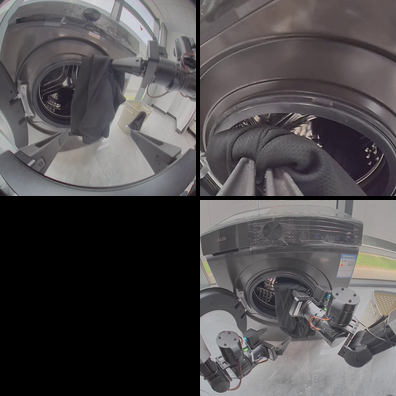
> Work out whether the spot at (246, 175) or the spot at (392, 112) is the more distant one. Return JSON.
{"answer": "spot at (392, 112)"}
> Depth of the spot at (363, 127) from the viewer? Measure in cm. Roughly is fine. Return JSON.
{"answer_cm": 19}
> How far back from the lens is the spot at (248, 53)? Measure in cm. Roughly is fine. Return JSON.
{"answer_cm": 16}
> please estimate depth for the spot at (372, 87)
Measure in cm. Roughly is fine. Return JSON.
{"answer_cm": 17}
